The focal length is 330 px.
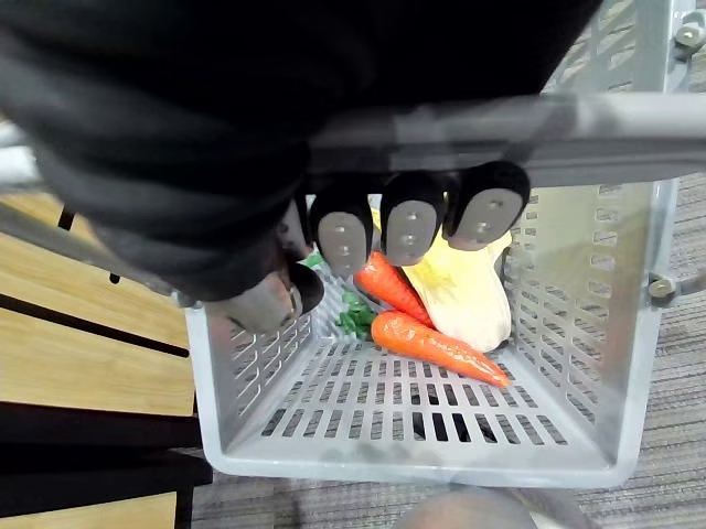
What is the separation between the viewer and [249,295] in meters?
0.080

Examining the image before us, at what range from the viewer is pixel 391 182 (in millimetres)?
84

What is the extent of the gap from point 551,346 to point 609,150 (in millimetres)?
246

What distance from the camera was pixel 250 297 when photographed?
0.265 ft

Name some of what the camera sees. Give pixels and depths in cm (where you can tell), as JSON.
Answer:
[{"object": "basket", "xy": [419, 456], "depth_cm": 22.5}, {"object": "cabbage", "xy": [470, 293]}]

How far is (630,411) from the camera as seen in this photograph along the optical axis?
0.194 meters

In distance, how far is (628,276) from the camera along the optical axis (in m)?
0.184

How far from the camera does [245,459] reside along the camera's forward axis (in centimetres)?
23.4

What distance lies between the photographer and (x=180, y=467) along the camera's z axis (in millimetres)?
614

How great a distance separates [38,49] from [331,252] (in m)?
0.066

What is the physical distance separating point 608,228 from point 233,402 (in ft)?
0.890

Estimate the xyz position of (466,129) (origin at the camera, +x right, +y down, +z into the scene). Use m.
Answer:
(0.025, -0.030, 0.068)

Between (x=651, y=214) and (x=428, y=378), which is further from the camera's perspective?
(x=428, y=378)

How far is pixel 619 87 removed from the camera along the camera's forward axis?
0.539 ft

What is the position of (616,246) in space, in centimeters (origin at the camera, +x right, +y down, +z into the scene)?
(15.8, -1.8, 19.3)

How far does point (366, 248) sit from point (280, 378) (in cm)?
25.0

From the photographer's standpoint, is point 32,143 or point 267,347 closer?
point 32,143
